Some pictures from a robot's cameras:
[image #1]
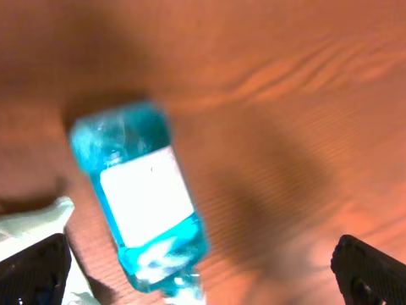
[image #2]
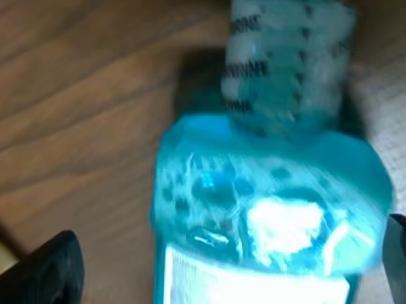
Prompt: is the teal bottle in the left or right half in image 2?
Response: right

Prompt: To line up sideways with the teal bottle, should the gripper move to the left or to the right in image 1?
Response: left

